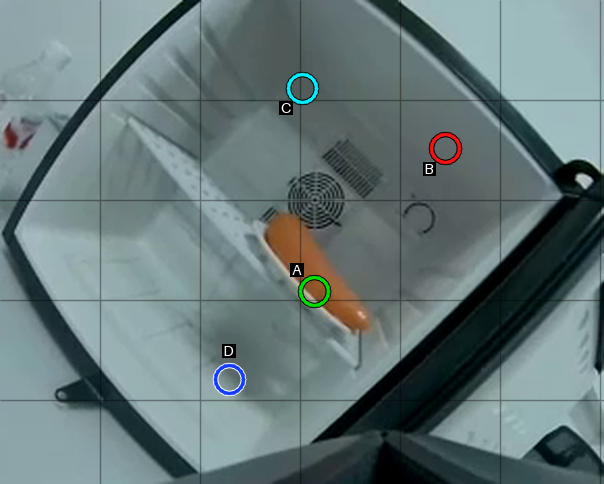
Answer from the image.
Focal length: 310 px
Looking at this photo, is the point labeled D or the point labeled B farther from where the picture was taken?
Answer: the point labeled D
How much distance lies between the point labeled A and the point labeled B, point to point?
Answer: 211 mm
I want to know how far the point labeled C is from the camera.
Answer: 472 mm
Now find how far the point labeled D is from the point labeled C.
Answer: 432 mm
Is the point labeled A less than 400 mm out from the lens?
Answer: yep
